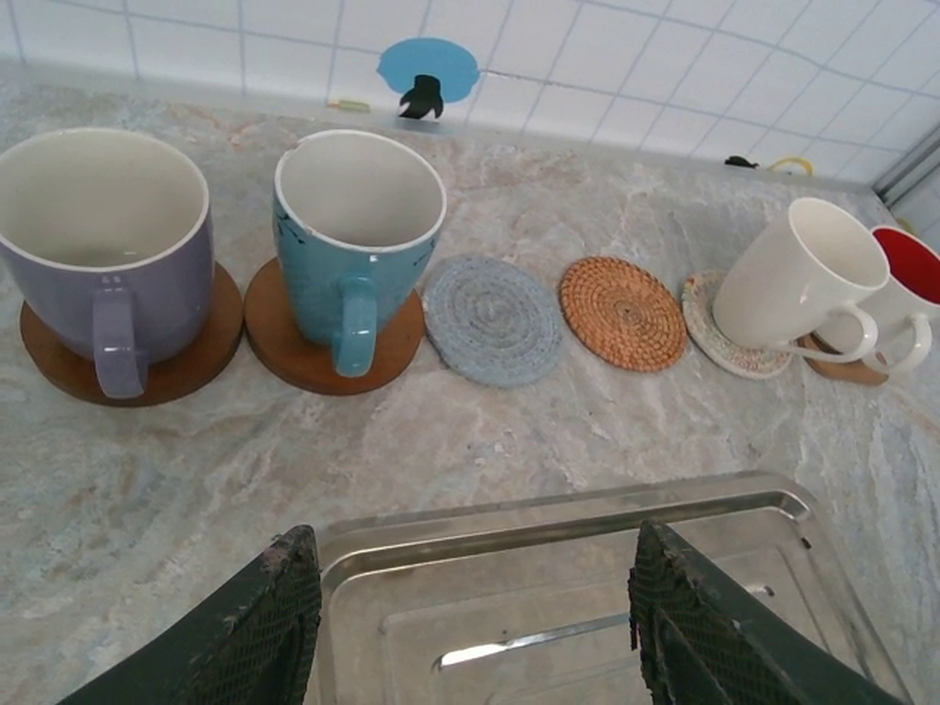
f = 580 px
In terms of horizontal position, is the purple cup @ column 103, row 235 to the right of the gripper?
No
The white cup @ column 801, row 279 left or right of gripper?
Right
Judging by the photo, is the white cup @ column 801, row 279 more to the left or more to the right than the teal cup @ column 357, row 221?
Right
